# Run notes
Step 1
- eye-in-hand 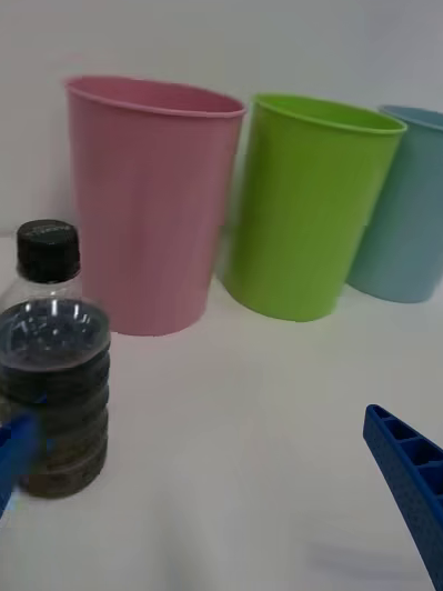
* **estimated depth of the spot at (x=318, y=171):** 416 millimeters
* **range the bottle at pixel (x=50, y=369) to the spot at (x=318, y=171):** 306 millimeters
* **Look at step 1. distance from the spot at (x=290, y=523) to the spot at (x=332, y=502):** 38 millimeters
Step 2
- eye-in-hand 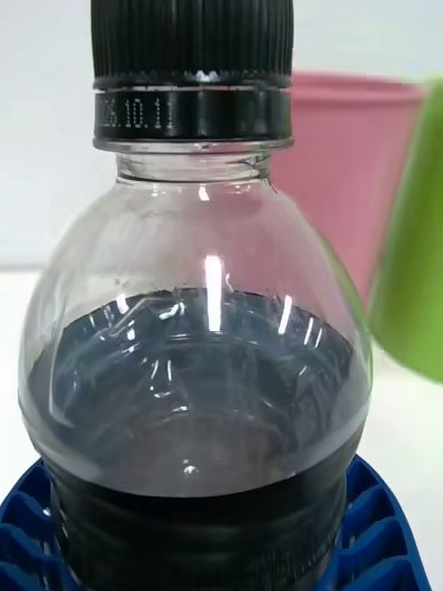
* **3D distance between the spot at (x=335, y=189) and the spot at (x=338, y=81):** 154 millimeters
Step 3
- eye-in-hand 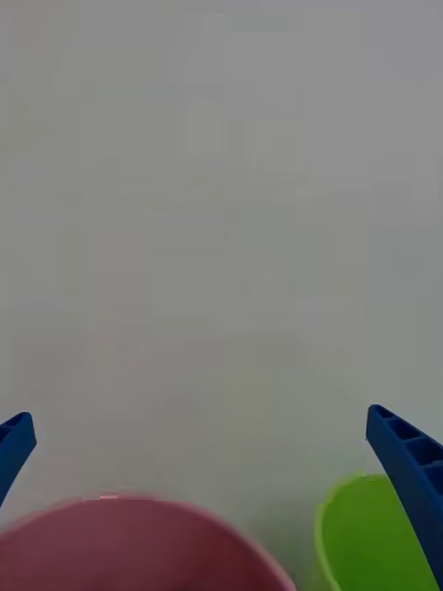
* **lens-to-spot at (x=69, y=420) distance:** 305 millimeters
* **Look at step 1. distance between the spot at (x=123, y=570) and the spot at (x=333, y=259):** 351 millimeters
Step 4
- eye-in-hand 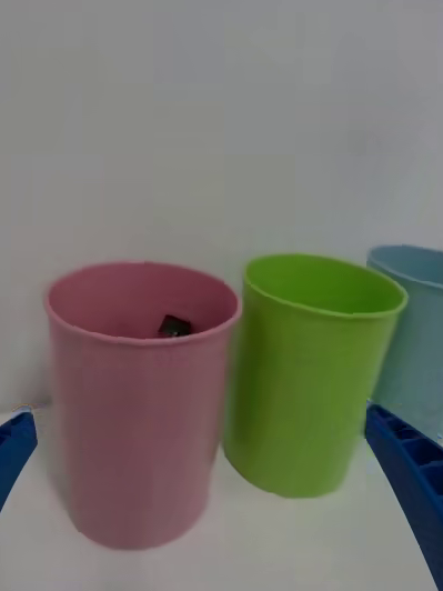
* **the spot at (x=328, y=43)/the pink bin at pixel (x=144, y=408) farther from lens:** the spot at (x=328, y=43)
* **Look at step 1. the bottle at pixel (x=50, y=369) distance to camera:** 224 millimeters
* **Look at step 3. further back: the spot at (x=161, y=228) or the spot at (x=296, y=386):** the spot at (x=296, y=386)
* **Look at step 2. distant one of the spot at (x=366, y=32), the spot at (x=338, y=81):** the spot at (x=366, y=32)
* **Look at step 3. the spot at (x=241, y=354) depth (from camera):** 322 millimeters
